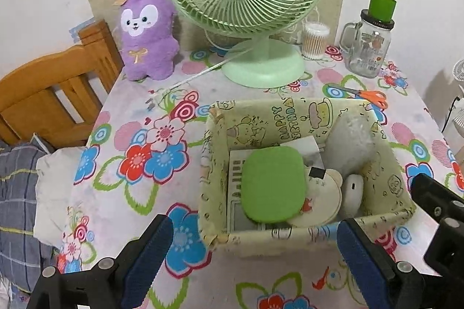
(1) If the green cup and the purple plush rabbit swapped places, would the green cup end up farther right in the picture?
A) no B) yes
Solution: A) no
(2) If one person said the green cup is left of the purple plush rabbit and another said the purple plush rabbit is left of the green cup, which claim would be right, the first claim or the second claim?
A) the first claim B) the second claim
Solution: B) the second claim
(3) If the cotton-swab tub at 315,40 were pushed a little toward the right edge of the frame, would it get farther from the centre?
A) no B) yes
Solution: B) yes
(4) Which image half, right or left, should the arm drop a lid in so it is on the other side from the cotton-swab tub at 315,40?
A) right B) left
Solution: B) left
